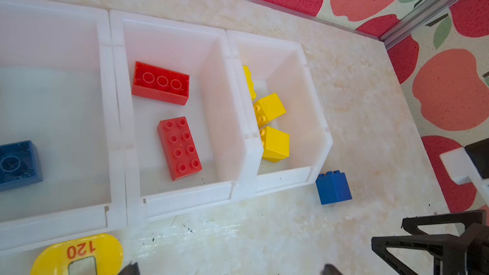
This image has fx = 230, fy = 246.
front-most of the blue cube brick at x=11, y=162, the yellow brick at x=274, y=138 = blue cube brick
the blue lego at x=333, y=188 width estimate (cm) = 4
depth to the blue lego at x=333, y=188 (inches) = 13
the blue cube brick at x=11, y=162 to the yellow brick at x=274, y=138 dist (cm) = 27
